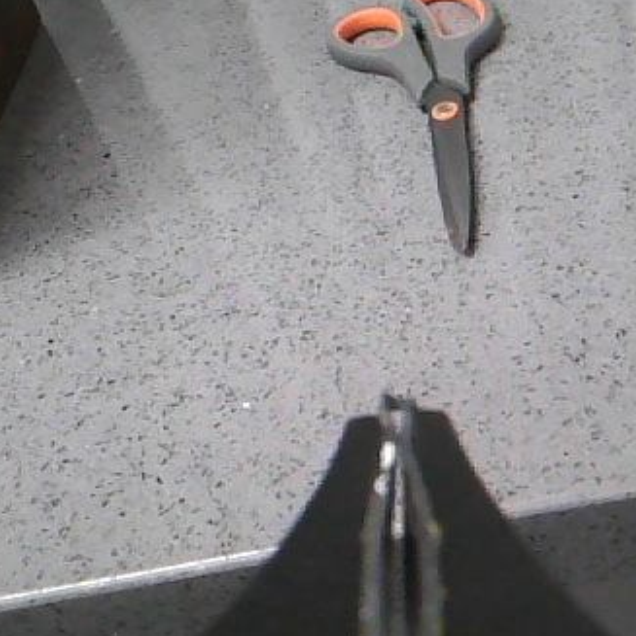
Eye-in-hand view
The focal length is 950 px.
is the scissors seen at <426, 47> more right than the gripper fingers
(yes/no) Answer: yes
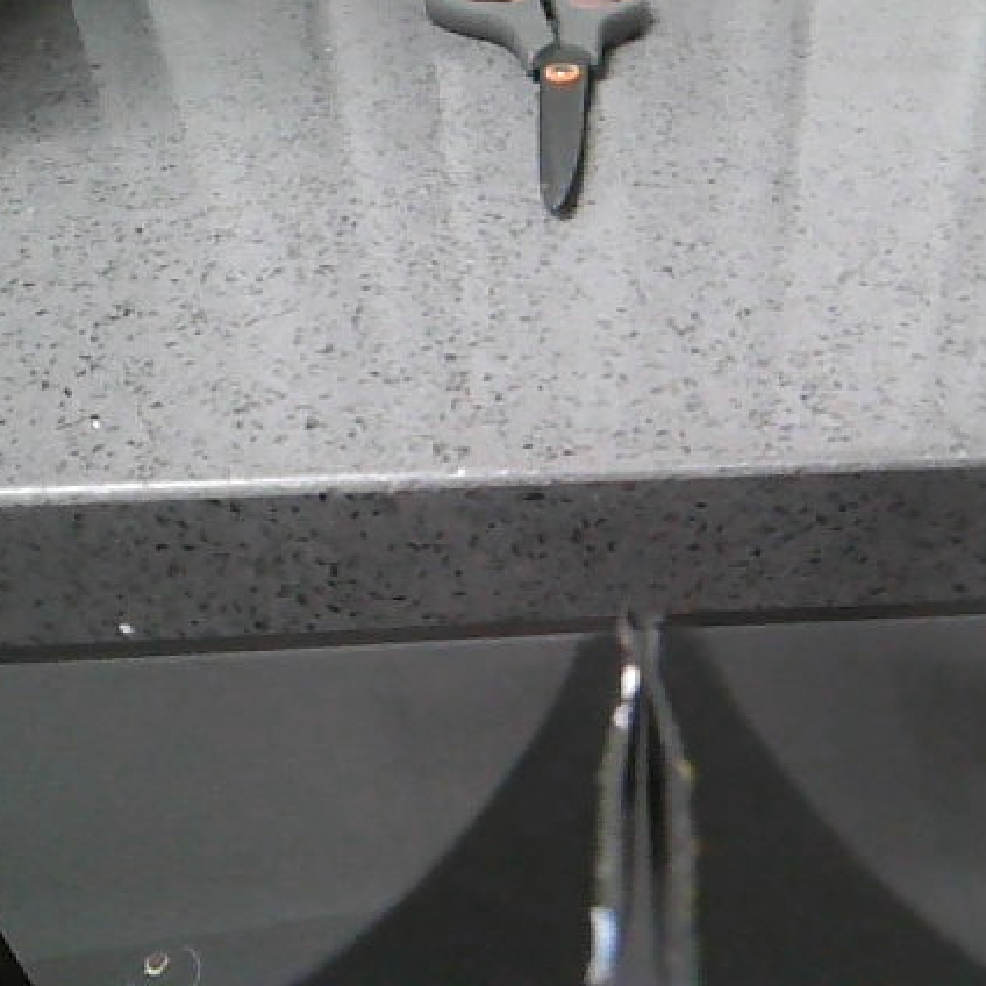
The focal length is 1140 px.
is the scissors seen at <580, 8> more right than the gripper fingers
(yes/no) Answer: no
